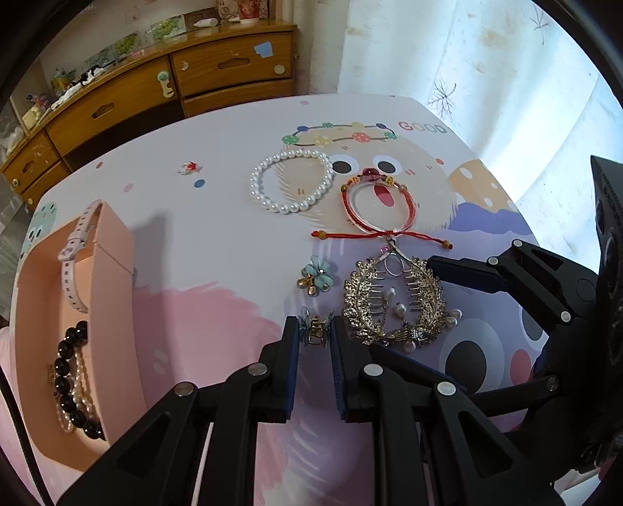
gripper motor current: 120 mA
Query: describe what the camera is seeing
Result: A black two-jaw gripper is over a cartoon-printed table with bracelets, hair clips and an open pink box on it, with a wooden dresser behind.
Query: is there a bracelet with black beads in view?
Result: Yes, there's one in the pink box at the left.
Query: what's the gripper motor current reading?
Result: The gripper motor current is 120 mA.
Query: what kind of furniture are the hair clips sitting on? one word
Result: Table
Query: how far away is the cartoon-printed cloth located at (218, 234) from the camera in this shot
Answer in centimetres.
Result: 17
